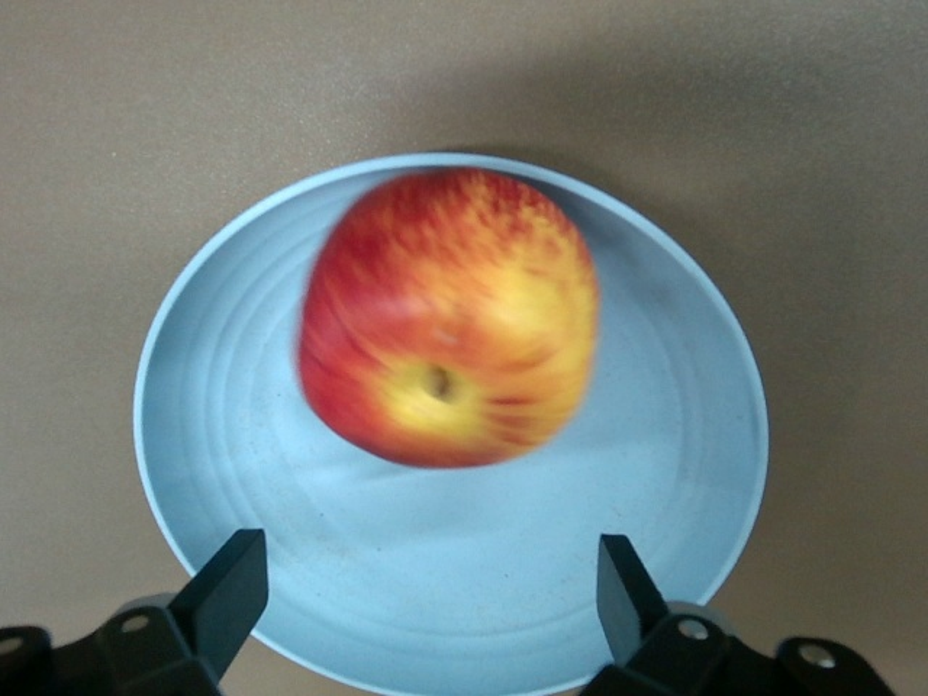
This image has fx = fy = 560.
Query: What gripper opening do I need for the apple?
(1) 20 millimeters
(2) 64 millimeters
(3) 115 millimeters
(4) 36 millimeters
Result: (2)
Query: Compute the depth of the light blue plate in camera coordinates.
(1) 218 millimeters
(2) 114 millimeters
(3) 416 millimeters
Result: (1)
